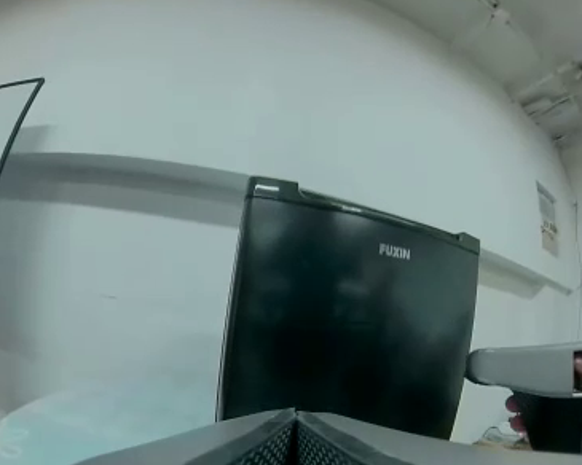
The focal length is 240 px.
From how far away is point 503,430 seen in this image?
0.882 m

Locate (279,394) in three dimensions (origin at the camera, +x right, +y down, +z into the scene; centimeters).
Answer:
(-1.5, 19.0, 24.0)

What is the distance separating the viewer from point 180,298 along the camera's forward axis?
799 mm

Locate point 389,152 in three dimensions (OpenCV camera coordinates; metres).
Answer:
(0.410, -0.353, 0.986)

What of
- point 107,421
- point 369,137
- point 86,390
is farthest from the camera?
point 369,137

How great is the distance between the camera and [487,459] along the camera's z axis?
3.6 centimetres

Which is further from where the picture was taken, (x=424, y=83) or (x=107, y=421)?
(x=424, y=83)

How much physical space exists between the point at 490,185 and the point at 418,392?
4.474 feet

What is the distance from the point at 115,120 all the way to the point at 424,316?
1.092 m

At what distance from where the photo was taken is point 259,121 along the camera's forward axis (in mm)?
878

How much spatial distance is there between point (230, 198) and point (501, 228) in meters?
1.397

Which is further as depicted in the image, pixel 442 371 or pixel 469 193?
pixel 469 193

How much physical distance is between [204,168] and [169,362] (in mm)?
696

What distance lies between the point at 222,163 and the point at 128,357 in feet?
2.530

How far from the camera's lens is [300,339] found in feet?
0.851

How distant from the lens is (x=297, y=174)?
2.825 feet

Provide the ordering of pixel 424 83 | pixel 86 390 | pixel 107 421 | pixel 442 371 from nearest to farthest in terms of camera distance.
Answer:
pixel 442 371
pixel 107 421
pixel 86 390
pixel 424 83

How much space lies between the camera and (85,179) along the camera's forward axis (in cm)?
81.9

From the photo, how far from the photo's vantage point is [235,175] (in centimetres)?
82.9

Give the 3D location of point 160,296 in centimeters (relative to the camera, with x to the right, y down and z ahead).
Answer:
(-47.5, 21.6, 78.5)

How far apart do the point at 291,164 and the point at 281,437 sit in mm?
855

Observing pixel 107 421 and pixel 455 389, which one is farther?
pixel 107 421

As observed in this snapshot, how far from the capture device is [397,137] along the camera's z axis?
1.018 m
